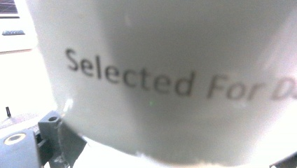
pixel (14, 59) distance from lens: 101.6 cm
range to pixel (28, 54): 106.1 cm
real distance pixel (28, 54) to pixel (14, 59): 8.5 cm
